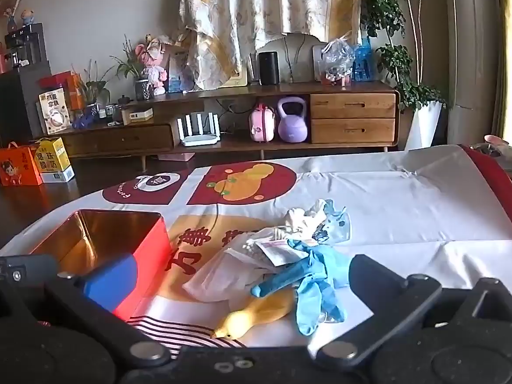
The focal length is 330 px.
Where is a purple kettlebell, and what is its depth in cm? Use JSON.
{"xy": [292, 125], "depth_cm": 184.4}
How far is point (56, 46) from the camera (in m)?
2.145
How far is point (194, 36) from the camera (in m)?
1.878
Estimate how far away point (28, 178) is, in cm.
209.8
